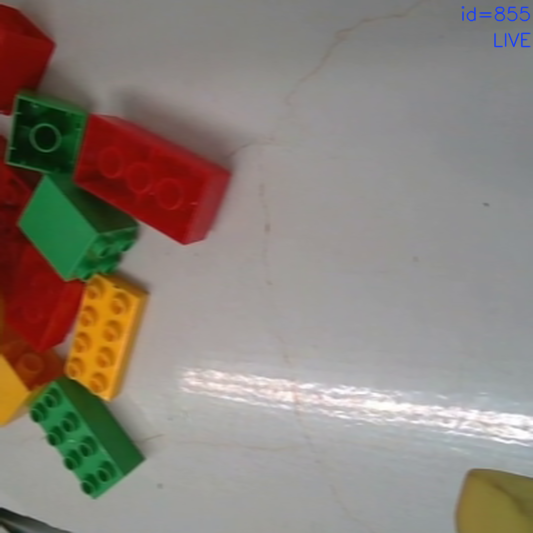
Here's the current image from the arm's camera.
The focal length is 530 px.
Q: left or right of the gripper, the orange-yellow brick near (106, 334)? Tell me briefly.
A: Confirmed: left.
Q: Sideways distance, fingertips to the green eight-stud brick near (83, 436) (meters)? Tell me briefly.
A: Something like 0.060 m left.
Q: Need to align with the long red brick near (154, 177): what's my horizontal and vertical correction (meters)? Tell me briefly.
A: The move is 0.018 m left and 0.022 m up.
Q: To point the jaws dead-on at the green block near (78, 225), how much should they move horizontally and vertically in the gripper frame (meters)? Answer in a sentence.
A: Move 0.052 m left and 0.000 m up to align with the green block near (78, 225).
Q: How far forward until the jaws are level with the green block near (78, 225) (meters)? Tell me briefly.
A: 0.151 m forward.
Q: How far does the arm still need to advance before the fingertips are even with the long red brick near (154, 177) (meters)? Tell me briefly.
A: Close to 0.148 m.
